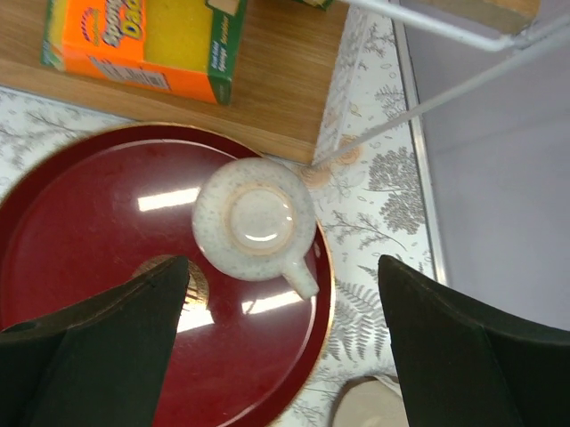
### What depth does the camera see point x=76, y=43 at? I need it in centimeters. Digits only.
23.2

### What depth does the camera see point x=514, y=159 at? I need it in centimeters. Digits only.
29.6

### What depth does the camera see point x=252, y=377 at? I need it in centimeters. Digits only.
33.6

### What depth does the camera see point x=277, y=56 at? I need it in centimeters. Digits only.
32.3

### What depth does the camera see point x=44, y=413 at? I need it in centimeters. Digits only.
6.5

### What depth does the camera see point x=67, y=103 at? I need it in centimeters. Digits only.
30.2

